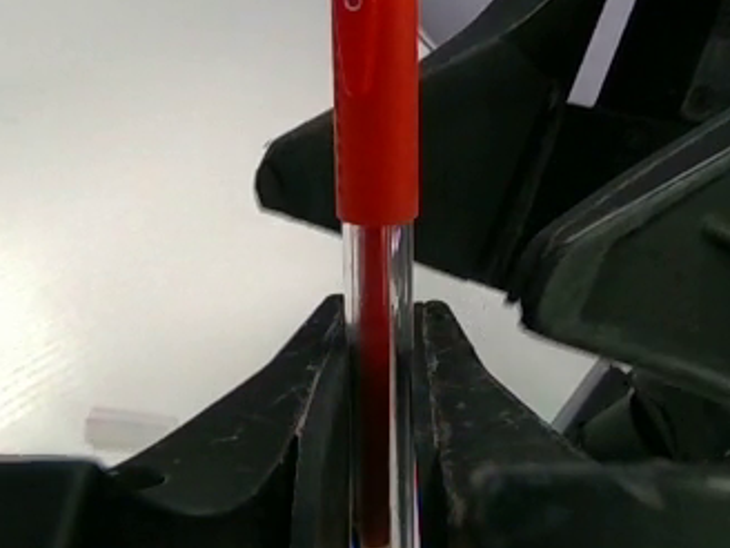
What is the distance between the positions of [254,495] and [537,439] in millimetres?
31

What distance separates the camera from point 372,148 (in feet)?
0.337

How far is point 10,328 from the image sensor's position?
1.411 feet

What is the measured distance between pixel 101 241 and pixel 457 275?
1.110 feet

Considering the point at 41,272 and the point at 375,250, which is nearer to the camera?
the point at 375,250

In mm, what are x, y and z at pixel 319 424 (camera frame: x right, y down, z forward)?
(-5, 16, 95)

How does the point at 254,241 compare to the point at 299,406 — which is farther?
the point at 254,241

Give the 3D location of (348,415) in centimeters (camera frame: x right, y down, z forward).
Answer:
(-0.2, 1.8, 11.5)

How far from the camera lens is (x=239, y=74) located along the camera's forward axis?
635mm

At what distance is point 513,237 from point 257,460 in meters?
0.128

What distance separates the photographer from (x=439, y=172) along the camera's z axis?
17.9 centimetres

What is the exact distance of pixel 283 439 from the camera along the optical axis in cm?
8.8

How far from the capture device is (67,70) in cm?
54.3

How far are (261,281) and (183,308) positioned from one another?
0.194 ft

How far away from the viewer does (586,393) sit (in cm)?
64.8

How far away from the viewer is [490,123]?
185 mm

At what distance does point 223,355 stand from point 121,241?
0.281 feet

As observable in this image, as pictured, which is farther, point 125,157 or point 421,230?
point 125,157

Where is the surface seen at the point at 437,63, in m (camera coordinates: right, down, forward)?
(0.015, -0.043, 0.176)

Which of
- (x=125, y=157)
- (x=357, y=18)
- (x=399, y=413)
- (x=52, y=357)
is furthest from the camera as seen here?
(x=125, y=157)

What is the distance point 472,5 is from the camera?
84.3cm

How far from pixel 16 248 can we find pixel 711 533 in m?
0.465

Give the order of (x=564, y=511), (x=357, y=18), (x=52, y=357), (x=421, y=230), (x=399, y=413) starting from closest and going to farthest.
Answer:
(x=564, y=511) < (x=357, y=18) < (x=399, y=413) < (x=421, y=230) < (x=52, y=357)
